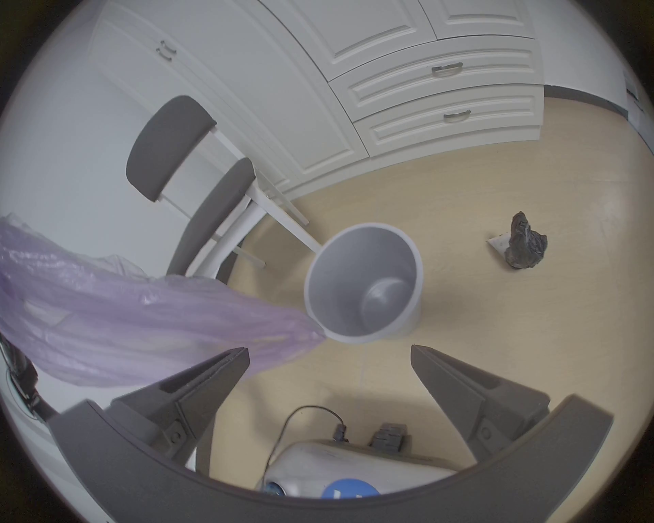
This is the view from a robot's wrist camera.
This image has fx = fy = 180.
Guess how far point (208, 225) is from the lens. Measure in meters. The camera is 0.324 m from point (208, 225).
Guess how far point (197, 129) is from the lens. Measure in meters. The camera is 0.420 m from point (197, 129).
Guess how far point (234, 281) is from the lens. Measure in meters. The camera is 1.057 m from point (234, 281).
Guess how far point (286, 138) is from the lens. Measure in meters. The camera is 0.694 m from point (286, 138).
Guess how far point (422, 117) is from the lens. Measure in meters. The camera is 0.496 m from point (422, 117).
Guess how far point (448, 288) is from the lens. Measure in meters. The camera is 0.411 m from point (448, 288).
